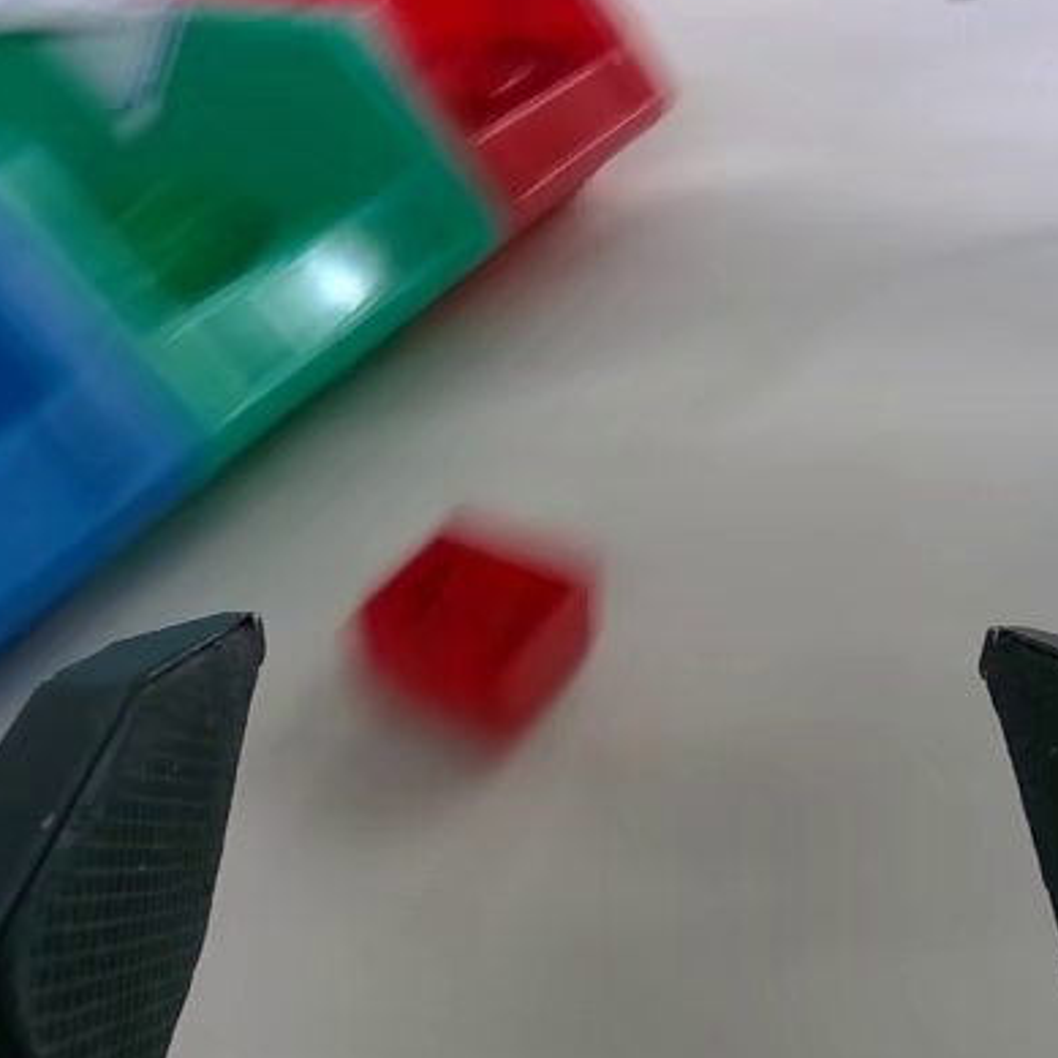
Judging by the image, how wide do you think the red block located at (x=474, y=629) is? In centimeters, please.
About 3.4 cm across.
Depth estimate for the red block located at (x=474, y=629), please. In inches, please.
Close to 7.0 in.
